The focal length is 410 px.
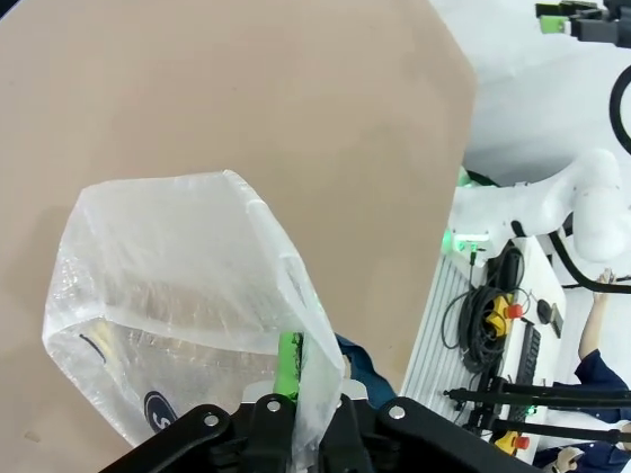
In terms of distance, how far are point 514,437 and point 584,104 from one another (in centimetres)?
109.2

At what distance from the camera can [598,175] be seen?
0.604 metres

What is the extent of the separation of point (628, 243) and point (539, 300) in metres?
0.496

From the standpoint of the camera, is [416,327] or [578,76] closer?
[416,327]

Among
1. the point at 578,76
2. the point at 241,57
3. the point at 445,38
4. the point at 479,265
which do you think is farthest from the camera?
the point at 578,76

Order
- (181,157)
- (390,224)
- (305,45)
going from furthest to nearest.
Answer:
(390,224), (305,45), (181,157)

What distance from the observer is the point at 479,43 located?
1109mm

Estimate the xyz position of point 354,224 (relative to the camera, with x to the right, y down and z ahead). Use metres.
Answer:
(0.046, -0.014, 0.480)

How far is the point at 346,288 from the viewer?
1.526 ft

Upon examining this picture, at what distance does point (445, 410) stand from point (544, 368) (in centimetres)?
43.9

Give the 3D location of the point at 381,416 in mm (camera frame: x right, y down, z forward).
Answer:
(17, 47, 98)

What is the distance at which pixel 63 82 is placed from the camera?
264mm

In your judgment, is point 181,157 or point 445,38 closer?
point 181,157

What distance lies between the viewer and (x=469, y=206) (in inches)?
32.70

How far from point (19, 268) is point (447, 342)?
2.707ft

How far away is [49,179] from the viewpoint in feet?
0.848

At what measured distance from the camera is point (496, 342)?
892mm

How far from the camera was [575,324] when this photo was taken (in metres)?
1.734

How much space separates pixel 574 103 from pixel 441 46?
81.9 cm

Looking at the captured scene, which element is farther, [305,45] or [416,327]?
[416,327]

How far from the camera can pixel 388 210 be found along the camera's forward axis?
52.7 centimetres

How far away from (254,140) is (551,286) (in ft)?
3.737

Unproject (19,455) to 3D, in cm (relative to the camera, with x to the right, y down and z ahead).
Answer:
(-22.6, 16.5, 21.8)
